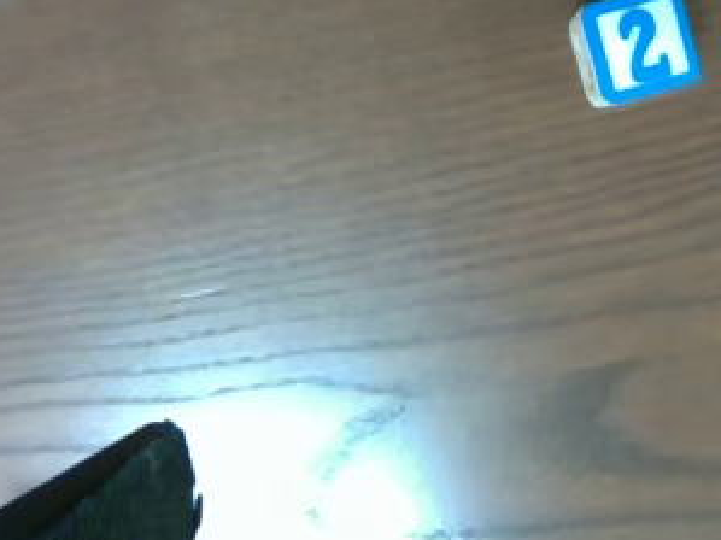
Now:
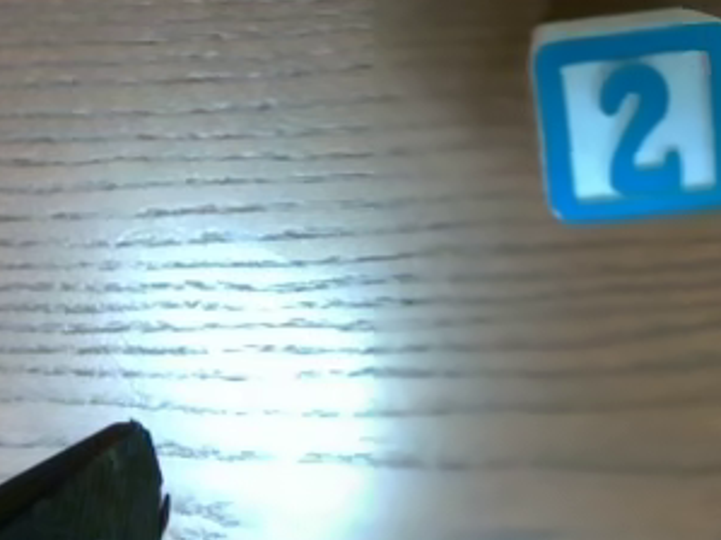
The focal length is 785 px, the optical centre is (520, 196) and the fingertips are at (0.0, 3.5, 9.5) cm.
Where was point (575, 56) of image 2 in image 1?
[603, 11]
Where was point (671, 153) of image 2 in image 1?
[662, 57]
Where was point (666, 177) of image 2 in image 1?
[662, 71]
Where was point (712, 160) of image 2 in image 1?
[685, 58]
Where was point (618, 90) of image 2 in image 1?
[628, 25]
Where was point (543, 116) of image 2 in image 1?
[590, 46]
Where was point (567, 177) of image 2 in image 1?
[609, 79]
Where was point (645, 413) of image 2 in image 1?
[678, 260]
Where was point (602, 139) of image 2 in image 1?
[623, 54]
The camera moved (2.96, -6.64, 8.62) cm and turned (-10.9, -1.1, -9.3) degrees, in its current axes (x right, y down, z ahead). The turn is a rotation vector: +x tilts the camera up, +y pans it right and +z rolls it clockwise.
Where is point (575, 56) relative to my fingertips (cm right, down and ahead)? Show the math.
In image 1: (603, 11)
Lens distortion: small
Corrected for the turn = (603, 11) rotated by (10.9, 1.1, 9.3) degrees = (668, -137)
Shift in y = -137 - 56 = -193 px
Pixels from centre = -137 - 196 = -333 px
Depth = (focal length · move down - pixels from centre · move ahead) / shift = (785 · (-6.64) - (-333) · 8.62) / (-193) = (-5212.4 - (-2870.46)) / (-193) = -2341.94 / (-193) = 12.1 cm
Right of the camera = (x - centre x) · depth / focal length = (575 - 520) · 12.1 / 785 = 0.8 cm
Down from the camera = (y - centre y) · depth / focal length = (56 - 196) · 12.1 / 785 = -2.2 cm
Offset = (right, down, depth) - fingertips = (0.8, -2.2, 12.1) - (0.0, 3.5, 9.5) = (0.8, -5.7, 2.6) cm
Would closing now pinch that exact spot? no
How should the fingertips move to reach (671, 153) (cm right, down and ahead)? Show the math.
In image 1: (662, 57)
Lens distortion: small
Corrected for the turn = (662, 57) rotated by (10.9, 1.1, 9.3) degrees = (720, -76)
Shift in y = -76 - 153 = -229 px
Pixels from centre = -76 - 196 = -272 px
Depth = (focal length · move down - pixels from centre · move ahead) / shift = (785 · (-6.64) - (-272) · 8.62) / (-229) = (-5212.4 - (-2344.64)) / (-229) = -2867.76 / (-229) = 12.5 cm
Right of the camera = (x - centre x) · depth / focal length = (671 - 520) · 12.5 / 785 = 2.4 cm
Down from the camera = (y - centre y) · depth / focal length = (153 - 196) · 12.5 / 785 = -0.7 cm
Offset = (right, down, depth) - fingertips = (2.4, -0.7, 12.5) - (0.0, 3.5, 9.5) = (2.4, -4.2, 3.0) cm
Would closing now pinch that exact spot? no
